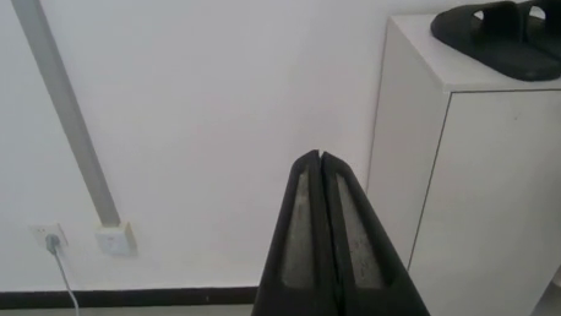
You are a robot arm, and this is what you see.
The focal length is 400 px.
Q1. At what distance from the camera does the spot at pixel (327, 56) appear? Round it.
A1. 59 centimetres

Q2. camera to the spot at pixel (504, 23) distance pls
Round it.
A2. 44 centimetres

Q3. Looking at this photo, would you say the spot at pixel (88, 306) is nearer to the camera than the spot at pixel (273, 64)? Return a boolean.
A3. false

Q4. What's the straight distance from the spot at pixel (473, 97) over to the spot at pixel (504, 23)? Round it.
A4. 13 centimetres

Q5. Could you check if the spot at pixel (134, 254) is closer to the camera than 62 centimetres? Return a boolean.
A5. false

Q6. farther from camera: the spot at pixel (533, 175) than the spot at pixel (473, 97)? Return a boolean.
A6. true

